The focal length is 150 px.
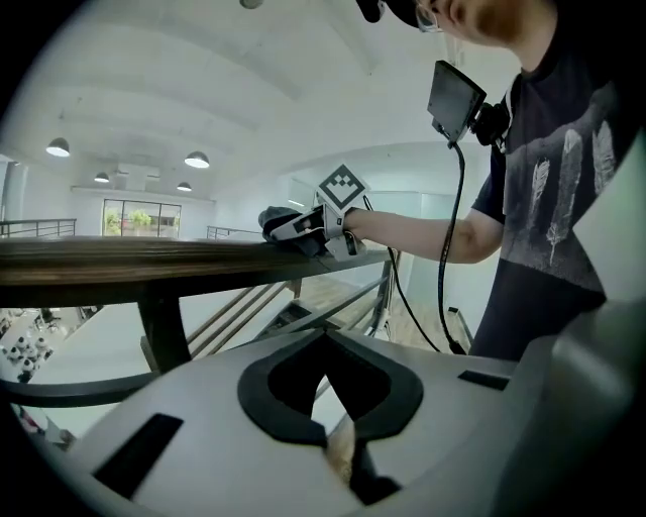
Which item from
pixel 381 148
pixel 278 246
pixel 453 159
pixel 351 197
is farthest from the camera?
pixel 453 159

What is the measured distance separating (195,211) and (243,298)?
6.320 metres

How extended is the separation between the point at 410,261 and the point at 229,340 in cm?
347.7

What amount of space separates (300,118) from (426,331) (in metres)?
3.754

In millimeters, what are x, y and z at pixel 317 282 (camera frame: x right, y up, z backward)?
(-152, -603, -3529)

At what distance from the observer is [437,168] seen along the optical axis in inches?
101.27

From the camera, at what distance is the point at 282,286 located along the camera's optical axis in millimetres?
2200

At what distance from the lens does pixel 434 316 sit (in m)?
2.207

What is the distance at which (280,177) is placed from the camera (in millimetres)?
3020

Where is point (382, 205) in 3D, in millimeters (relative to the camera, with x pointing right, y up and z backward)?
(1372, 1209, -3377)

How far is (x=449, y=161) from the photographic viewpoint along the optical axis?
2.381 meters

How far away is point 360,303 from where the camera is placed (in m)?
2.549

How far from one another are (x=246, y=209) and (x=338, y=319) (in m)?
3.605

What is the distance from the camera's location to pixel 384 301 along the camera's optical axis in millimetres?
1313

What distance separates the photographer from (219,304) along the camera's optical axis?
1534mm

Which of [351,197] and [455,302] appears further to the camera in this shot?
[455,302]

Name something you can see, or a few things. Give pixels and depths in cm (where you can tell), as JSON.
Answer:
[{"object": "cloth", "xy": [280, 217], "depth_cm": 26.3}, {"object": "handrail", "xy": [150, 265]}]

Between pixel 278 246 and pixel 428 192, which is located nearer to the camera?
pixel 278 246
